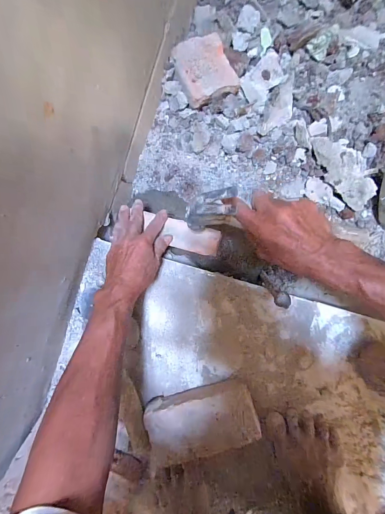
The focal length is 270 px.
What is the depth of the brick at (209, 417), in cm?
43.4
